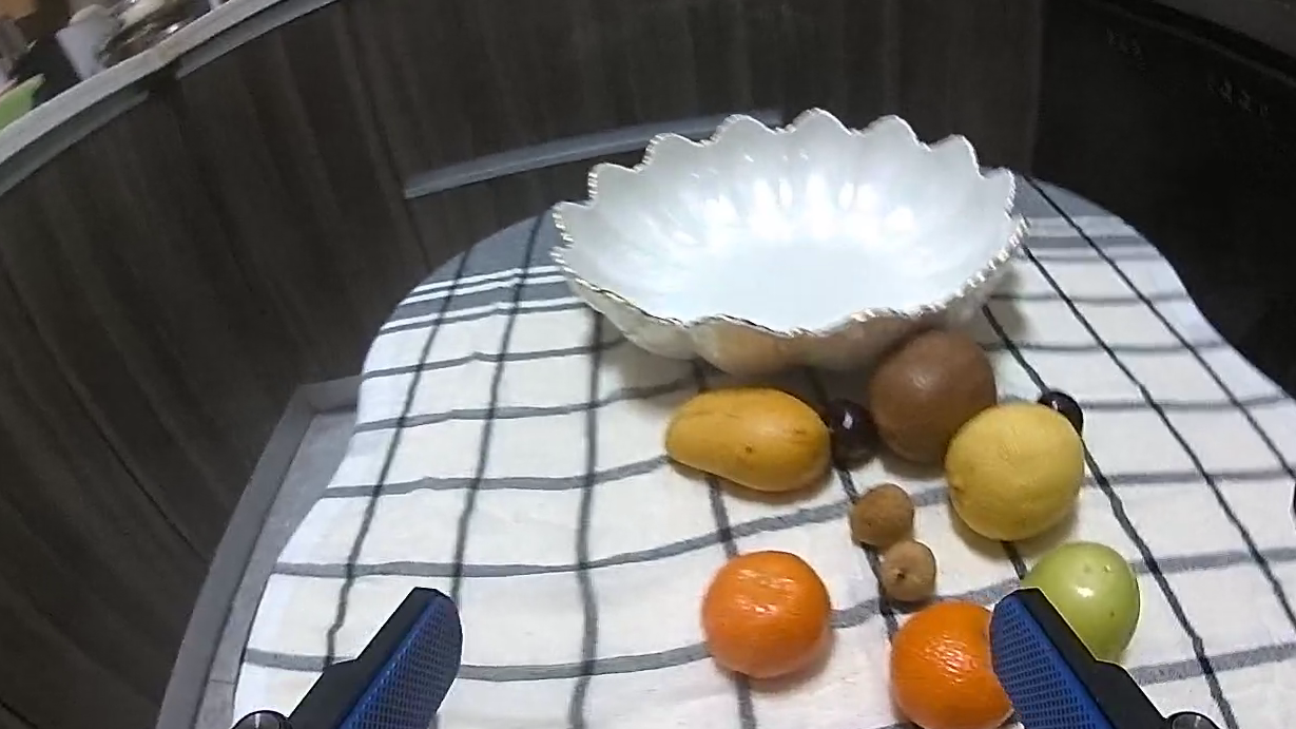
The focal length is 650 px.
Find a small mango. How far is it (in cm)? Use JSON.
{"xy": [753, 437], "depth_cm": 27.2}
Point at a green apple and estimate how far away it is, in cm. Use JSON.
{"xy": [1087, 579], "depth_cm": 18.5}
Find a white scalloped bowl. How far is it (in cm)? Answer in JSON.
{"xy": [753, 251], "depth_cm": 44.7}
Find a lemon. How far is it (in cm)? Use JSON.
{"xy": [1017, 460], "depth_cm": 22.5}
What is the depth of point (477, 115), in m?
0.81
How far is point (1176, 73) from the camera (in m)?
0.50
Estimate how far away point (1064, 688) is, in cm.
7.9
